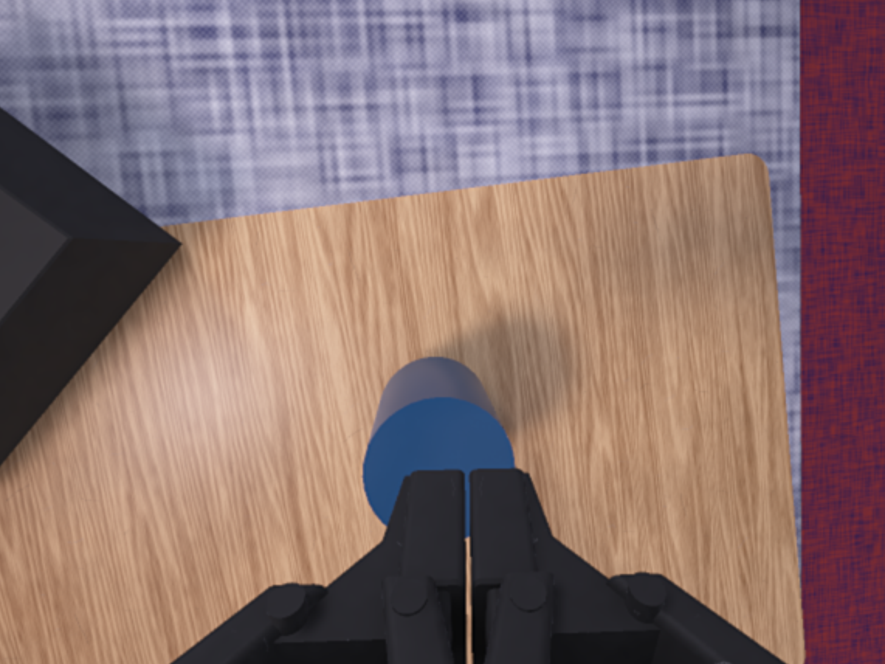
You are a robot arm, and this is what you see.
How far must I translate sideways so my jaws align with the cylinder?
left 1.2 cm
Pixel (630, 200): offset from the fingertips, in the hand frame?
right 8.3 cm, up 1.0 cm, forward 17.8 cm
Which direction, left or right, aligns the end effector with pixel (524, 382)?
right
how far left-right is pixel (690, 463) relative to the hand
right 11.8 cm
